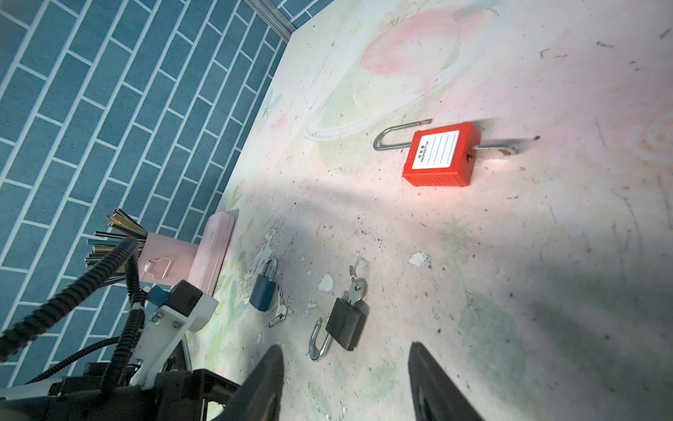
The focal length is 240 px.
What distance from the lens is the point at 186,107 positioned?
57.6 cm

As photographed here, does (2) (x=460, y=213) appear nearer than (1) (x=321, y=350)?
Yes

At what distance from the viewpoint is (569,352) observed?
113mm

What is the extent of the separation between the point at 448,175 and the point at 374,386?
151mm

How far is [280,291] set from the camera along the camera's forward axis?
29.3cm

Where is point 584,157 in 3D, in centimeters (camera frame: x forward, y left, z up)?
(13.2, -13.4, 3.3)

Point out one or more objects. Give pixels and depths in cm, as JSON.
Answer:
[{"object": "dark blue padlock", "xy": [262, 292], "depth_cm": 29.7}, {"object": "black padlock", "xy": [346, 320], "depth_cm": 19.4}]

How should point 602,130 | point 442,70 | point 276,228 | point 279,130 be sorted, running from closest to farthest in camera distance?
point 602,130 < point 442,70 < point 276,228 < point 279,130

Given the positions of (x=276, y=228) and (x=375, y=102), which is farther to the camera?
(x=276, y=228)

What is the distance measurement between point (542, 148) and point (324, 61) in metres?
0.39

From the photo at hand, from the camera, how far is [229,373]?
316 mm

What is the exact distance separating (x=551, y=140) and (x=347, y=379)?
0.21m

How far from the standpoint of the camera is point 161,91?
541mm

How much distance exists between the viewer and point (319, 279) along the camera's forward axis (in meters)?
0.25

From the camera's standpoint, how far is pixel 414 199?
200mm

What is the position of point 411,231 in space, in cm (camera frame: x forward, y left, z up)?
(19.2, -5.6, -0.8)

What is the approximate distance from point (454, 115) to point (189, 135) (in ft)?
2.06

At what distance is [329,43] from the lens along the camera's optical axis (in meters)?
0.43
